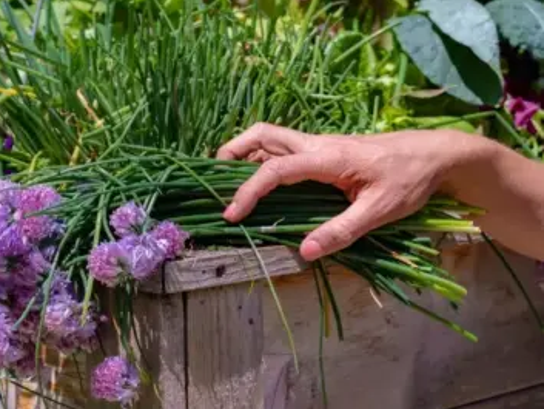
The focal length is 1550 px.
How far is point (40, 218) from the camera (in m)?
0.790
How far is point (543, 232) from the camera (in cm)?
93.5
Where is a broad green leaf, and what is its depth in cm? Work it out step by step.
Position in the image: (447, 62)
Opposite edges: (398, 20), (498, 101)
Size in pixels = √((498 − 398)² + (101 − 20)²) = 129 px
True size ≈ 9.0 cm
Distance = focal length × true size / size in pixels = 1550 × 9.0 / 129 = 108.1 cm
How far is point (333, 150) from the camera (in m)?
0.821
